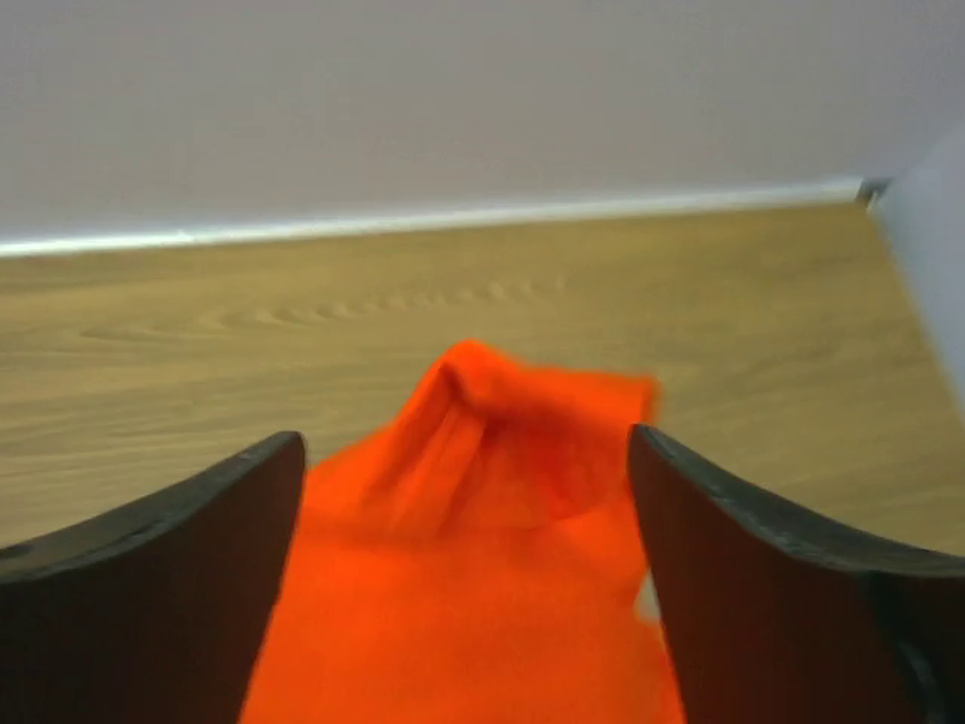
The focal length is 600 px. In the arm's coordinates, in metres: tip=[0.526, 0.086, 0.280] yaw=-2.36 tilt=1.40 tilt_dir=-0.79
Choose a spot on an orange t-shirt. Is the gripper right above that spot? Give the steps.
Orange t-shirt: at (468, 564)
Where the gripper would land: (469, 594)
Error right in the image ≈ 0.000 m
Error up in the image ≈ 0.017 m
Image right, in the arm's axes = (cos(yaw), sin(yaw)) = (cos(-2.36), sin(-2.36)) = (-0.710, -0.704)
Image up, in the arm's axes = (-sin(yaw), cos(yaw)) = (0.704, -0.710)
Move = error right × image right + error up × image up = 0.000 × (-0.710, -0.704) + 0.017 × (0.704, -0.710) = (0.012, -0.012) m
Goal = tip + move = (0.526, 0.086) + (0.012, -0.012) = (0.538, 0.074) m
Length of the move = √(0.012² + (-0.012)²) = 0.017 m
Lined up (within 0.02 m)? 0.017 < 0.02, so yes
